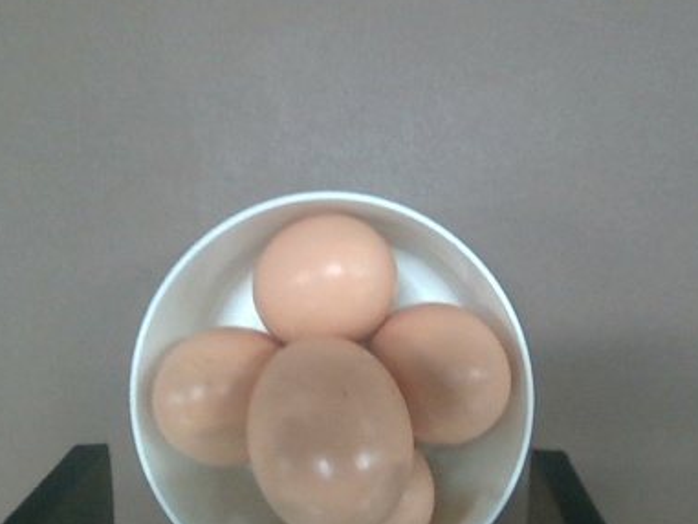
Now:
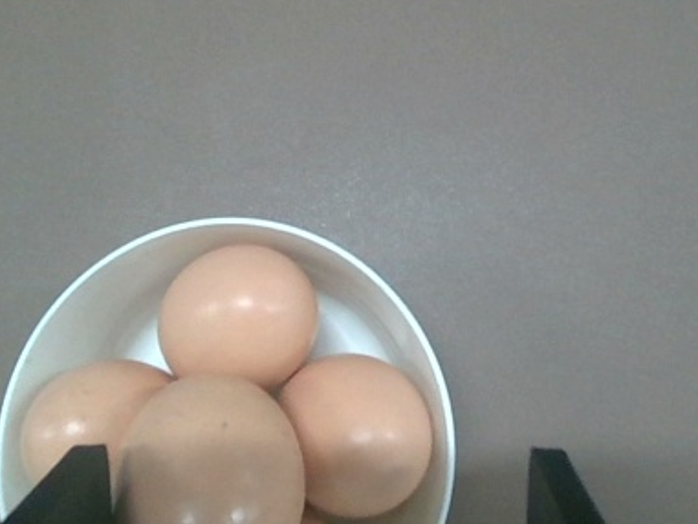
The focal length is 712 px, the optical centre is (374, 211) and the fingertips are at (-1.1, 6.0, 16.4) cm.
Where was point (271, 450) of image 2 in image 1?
[381, 402]
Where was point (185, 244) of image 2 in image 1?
[270, 220]
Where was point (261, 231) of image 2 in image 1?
[338, 203]
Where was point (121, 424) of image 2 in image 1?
[245, 386]
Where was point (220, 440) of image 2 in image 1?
[340, 398]
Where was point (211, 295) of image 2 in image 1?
[302, 266]
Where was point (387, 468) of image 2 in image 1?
[477, 402]
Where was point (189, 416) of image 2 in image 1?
[310, 380]
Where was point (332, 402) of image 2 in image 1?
[422, 352]
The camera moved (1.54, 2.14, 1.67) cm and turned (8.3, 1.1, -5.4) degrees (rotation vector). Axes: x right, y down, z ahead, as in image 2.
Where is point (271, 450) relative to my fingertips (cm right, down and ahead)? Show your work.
Same point in image 1: (381, 402)
Lens distortion: small
Without the rotation = (381, 402) rotated by (-8.3, -1.1, 5.4) degrees = (343, 517)
Shift in x = 343 − 271 = 72 px
Pixels from centre = 343 − 374 = -31 px
Depth = (focal length × move right − pixels from centre × move ahead) / shift = (712 × 1.54 − (-31) × 1.67) / 72 = (1096.48 − (-51.77)) / 72 = 1148.25 / 72 = 15.9 cm
Right of the camera = (x − centre x) × depth / focal length = (271 − 374) × 15.9 / 712 = -2.3 cm
Down from the camera = (y − centre y) × depth / focal length = (450 − 211) × 15.9 / 712 = 5.3 cm
Offset = (right, down, depth) − fingertips = (-2.3, 5.3, 15.9) − (-1.1, 6.0, 16.4) = (-1.2, -0.7, -0.5) cm
Between the fingers? yes
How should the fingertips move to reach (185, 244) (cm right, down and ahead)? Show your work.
Same point in image 1: (270, 220)
Lens distortion: small
Without the rotation = (270, 220) rotated by (-8.3, -1.1, 5.4) degrees = (249, 313)
Shift in y = 313 − 244 = 69 px
Pixels from centre = 313 − 211 = 102 px
Depth = (focal length × move down − pixels from centre × move ahead) / shift = (712 × 2.14 − 102 × 1.67) / 69 = (1523.68 − 170.34) / 69 = 1353.34 / 69 = 19.6 cm
Right of the camera = (x − centre x) × depth / focal length = (185 − 374) × 19.6 / 712 = -5.2 cm
Down from the camera = (y − centre y) × depth / focal length = (244 − 211) × 19.6 / 712 = 0.9 cm
Offset = (right, down, depth) − fingertips = (-5.2, 0.9, 19.6) − (-1.1, 6.0, 16.4) = (-4.1, -5.1, 3.2) cm
Between the fingers? no
